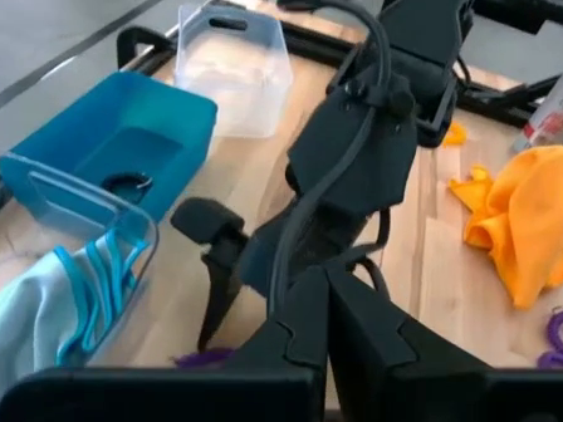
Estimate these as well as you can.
### Not the pixel distance, the real one: how far is the surface at x=426, y=232 from the surface at x=82, y=87? Tell me briefly.
About 76 inches.

### Based on this photo, what's the distance between the surface at x=163, y=27 and the surface at x=215, y=67? Tell me briefly.
Just about 82 inches.

### What's the z-distance of the surface at x=163, y=27 from the camera? Tell me briefly.
Estimated at 95 inches.

### Which is at less depth: the surface at x=82, y=87 or the surface at x=215, y=67? Tell me briefly.
The surface at x=215, y=67.

### Between the surface at x=44, y=82 and the surface at x=309, y=42, how far is it? Tell me briefly.
Close to 67 inches.

### Estimate the camera's range to the surface at x=44, y=82. Tell me briefly.
Roughly 75 inches.

### Let me know whether the surface at x=464, y=190 is farther from the camera than 40 inches.
nope

